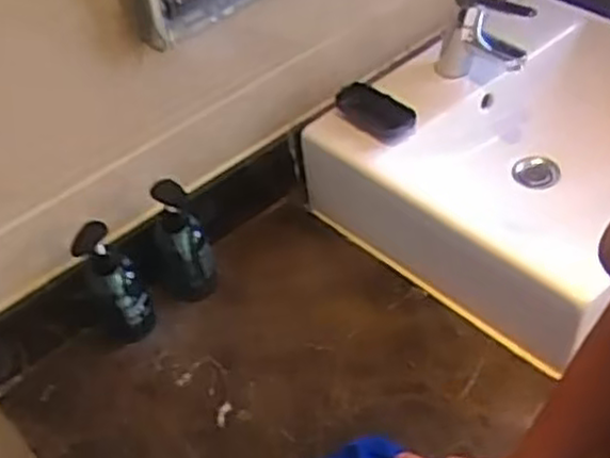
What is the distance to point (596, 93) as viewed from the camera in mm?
1138

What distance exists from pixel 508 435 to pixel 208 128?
520 millimetres

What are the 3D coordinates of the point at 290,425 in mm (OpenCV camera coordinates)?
(-16, 221, 863)

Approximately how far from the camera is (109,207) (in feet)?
3.104

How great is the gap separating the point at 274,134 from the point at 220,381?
1.157ft

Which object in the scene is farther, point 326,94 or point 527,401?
point 326,94

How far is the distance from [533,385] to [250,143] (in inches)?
18.80

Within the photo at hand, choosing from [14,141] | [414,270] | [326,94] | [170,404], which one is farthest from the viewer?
[326,94]

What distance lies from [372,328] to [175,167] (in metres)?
0.320

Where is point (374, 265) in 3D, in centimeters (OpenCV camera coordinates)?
(9.3, 5.0, 103.8)

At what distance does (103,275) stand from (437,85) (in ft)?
1.677

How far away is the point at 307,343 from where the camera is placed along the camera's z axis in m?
0.936

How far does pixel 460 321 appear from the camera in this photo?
961 millimetres

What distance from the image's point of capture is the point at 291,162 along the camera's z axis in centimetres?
111.2

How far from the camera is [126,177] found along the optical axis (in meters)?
0.946

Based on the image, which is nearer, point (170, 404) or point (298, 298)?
point (170, 404)

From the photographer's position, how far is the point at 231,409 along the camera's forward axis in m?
0.889

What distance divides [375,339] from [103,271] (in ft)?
1.093

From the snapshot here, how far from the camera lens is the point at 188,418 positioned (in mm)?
888

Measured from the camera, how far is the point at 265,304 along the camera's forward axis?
1002 mm

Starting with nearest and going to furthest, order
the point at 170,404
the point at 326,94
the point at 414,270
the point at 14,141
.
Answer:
the point at 14,141 < the point at 170,404 < the point at 414,270 < the point at 326,94

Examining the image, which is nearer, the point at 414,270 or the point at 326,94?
the point at 414,270

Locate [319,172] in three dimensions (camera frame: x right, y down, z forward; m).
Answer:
(0.019, -0.074, 1.035)
